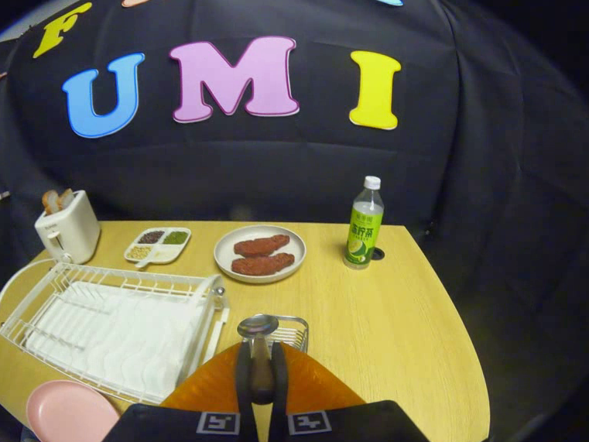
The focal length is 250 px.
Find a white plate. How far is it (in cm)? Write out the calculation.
Location: (225, 256)
Opposite edges: (215, 258), (306, 250)
Size in pixels = √((306 - 215)² + (258 - 250)²) = 91 px
Real size ≈ 20.1 cm
Depth = focal length × real size / size in pixels = 250 × 20.1 / 91 = 55.2 cm
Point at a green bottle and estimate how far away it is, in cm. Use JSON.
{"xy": [364, 224], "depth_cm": 45.0}
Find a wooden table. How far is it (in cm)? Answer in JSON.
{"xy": [397, 327], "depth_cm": 36.4}
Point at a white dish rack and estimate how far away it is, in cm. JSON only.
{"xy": [114, 321], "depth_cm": 37.8}
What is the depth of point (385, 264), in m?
0.515
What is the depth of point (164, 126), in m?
0.609
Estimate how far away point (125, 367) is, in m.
0.300
